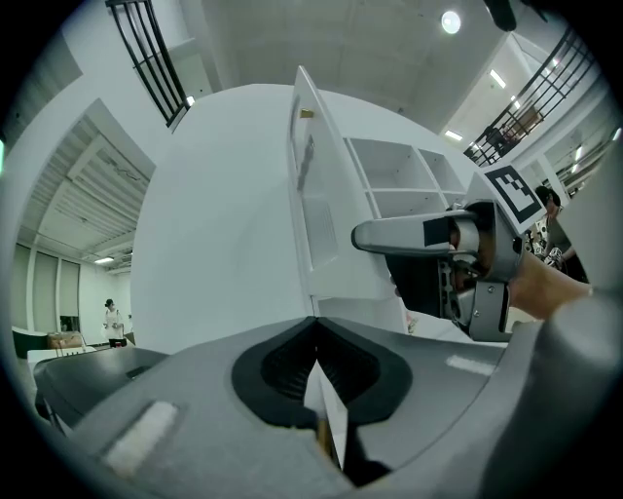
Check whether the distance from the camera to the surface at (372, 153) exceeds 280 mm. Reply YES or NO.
YES
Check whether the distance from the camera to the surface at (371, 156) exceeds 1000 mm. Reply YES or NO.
NO
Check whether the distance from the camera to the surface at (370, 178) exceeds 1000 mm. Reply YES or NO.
NO
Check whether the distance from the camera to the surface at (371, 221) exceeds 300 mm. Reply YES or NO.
NO
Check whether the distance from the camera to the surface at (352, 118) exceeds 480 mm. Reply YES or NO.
YES
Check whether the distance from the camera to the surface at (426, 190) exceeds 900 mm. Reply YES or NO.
NO
